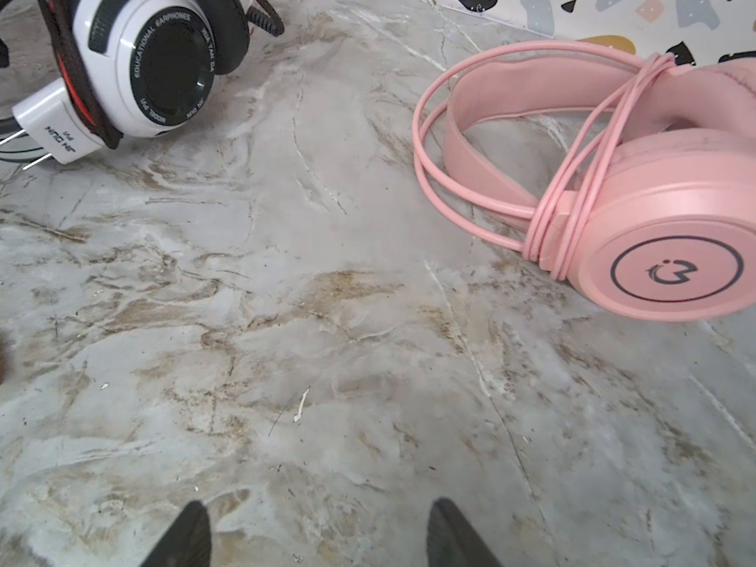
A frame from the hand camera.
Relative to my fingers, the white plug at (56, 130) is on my left.
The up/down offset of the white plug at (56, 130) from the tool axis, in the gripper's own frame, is 0.049 m up.
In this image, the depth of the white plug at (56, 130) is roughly 0.257 m.
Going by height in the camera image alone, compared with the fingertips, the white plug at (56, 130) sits higher.
